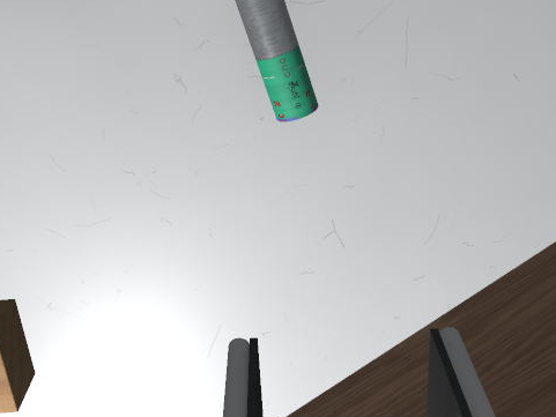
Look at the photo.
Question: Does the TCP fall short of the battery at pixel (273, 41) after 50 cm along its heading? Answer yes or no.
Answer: no

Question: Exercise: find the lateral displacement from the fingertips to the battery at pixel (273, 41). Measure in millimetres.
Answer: left 11

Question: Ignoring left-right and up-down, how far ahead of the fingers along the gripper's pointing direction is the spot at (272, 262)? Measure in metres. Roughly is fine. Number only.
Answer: 0.23

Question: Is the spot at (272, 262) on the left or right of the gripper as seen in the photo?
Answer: left

